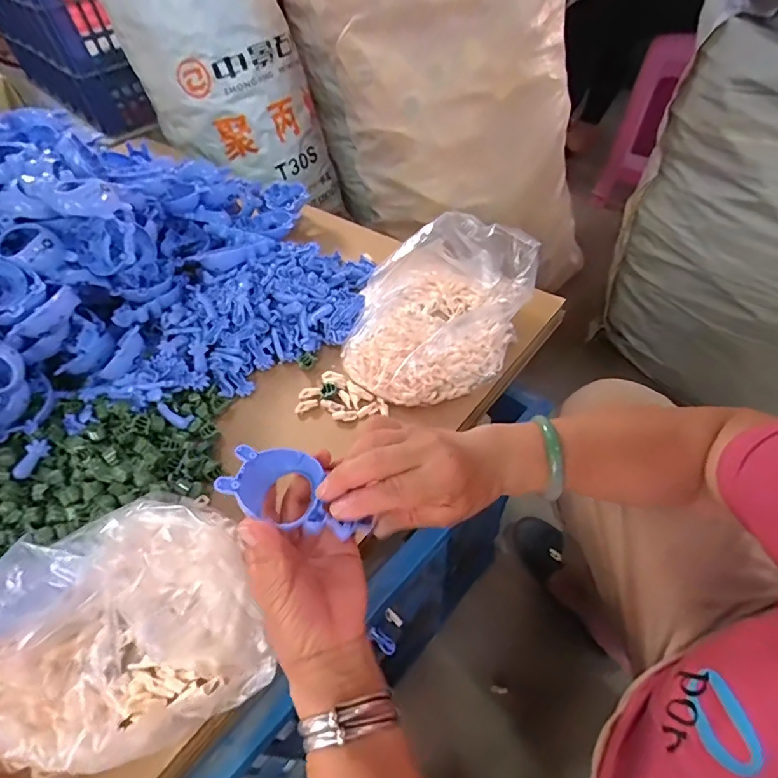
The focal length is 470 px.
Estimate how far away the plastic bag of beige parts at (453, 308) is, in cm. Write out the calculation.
Endpoints: (477, 218), (400, 406)
Actual span ≈ 21.5 cm
Span in pixels = √((477 − 400)² + (406 − 218)²) = 203 px
Depth = focal length × actual span / span in pixels = 470 × 21.5 / 203 = 49.8 cm
